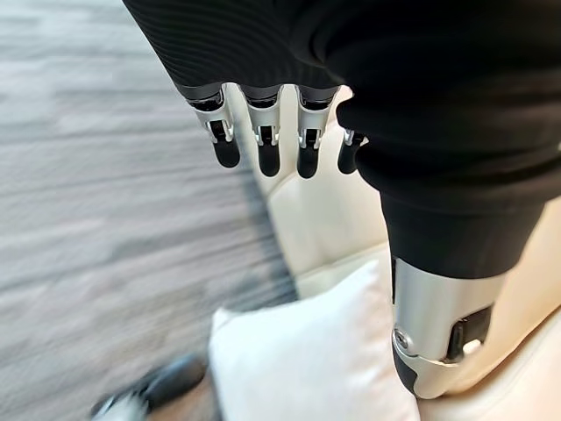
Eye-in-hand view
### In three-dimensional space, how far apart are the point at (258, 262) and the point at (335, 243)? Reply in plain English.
Between the point at (258, 262) and the point at (335, 243), the distance is 27.6 centimeters.

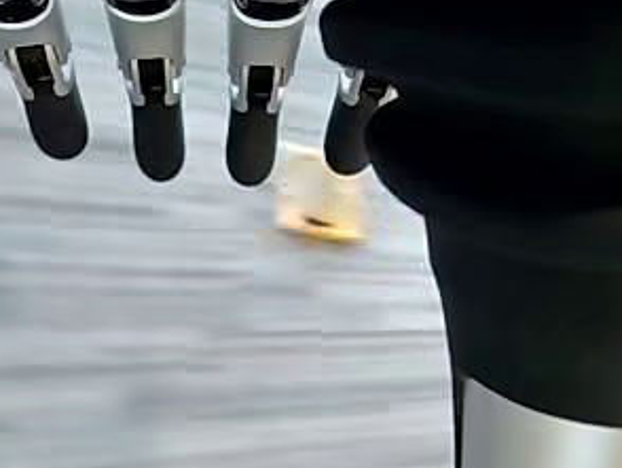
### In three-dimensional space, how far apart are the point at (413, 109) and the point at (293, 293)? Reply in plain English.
Between the point at (413, 109) and the point at (293, 293), the distance is 70.4 centimeters.

